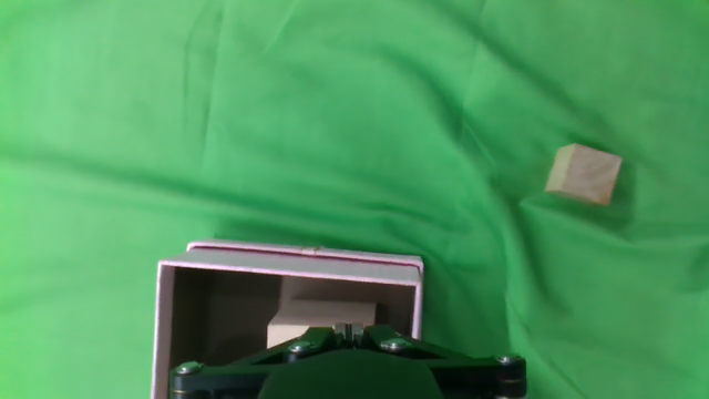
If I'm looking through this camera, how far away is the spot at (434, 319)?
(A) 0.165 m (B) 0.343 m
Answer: (B) 0.343 m
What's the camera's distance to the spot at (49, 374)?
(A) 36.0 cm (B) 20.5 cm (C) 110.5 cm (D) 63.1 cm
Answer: (A) 36.0 cm
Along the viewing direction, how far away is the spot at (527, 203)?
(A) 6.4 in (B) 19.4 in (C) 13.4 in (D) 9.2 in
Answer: (C) 13.4 in
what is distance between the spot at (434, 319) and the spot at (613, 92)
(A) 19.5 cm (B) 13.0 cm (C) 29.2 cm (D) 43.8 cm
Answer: (A) 19.5 cm
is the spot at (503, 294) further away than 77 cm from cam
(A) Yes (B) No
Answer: (B) No
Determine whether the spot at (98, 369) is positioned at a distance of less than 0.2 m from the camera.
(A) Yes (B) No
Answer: (B) No
